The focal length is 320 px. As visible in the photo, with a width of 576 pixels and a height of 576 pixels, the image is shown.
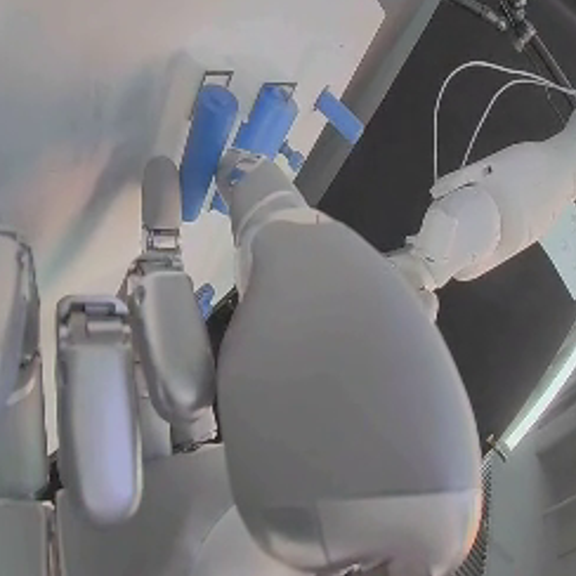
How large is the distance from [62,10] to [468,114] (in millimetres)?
832

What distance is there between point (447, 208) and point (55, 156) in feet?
1.27

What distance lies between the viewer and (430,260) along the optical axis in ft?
1.22

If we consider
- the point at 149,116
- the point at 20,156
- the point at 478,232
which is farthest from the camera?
the point at 478,232

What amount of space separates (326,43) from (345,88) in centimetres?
14.1

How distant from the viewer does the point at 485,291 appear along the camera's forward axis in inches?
38.66

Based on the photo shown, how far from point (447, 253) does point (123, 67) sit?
1.212 ft

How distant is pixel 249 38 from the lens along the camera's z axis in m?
0.13

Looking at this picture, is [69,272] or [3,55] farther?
[69,272]

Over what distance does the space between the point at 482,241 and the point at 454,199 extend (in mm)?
53

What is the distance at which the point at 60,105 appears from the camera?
0.223 feet

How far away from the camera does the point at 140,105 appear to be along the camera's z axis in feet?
0.32

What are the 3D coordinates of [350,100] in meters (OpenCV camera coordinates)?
(0.088, -0.194, 0.388)

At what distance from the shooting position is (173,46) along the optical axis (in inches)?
3.64

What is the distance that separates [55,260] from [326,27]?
0.654ft

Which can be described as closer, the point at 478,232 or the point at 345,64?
the point at 345,64

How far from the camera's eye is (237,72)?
13.7 cm

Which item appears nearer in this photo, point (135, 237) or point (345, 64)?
point (135, 237)

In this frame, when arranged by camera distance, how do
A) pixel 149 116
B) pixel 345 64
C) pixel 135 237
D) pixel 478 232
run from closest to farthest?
pixel 149 116 < pixel 135 237 < pixel 345 64 < pixel 478 232

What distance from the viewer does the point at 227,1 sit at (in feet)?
0.33

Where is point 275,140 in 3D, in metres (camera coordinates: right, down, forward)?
(-0.005, -0.057, 0.148)

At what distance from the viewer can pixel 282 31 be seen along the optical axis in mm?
146

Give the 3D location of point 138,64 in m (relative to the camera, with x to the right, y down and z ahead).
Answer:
(-0.047, -0.059, 0.085)
